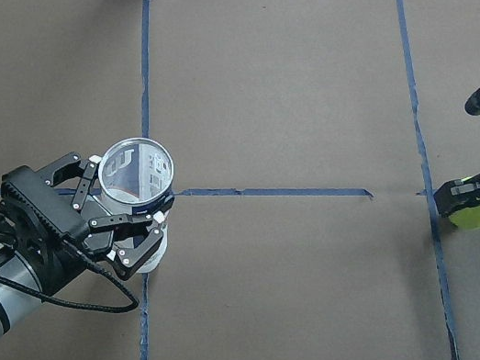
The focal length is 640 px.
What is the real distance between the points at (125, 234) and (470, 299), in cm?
49.1
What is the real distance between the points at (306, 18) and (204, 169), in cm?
32.2
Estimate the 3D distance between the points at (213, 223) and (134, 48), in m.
0.314
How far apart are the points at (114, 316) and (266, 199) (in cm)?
26.8
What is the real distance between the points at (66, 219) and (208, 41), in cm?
57.1
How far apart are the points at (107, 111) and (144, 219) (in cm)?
34.8
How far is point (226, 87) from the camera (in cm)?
95.9
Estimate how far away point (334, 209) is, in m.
0.891
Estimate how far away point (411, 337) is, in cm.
82.5
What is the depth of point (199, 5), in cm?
101.9
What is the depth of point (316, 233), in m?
0.878
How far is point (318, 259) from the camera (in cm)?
86.5
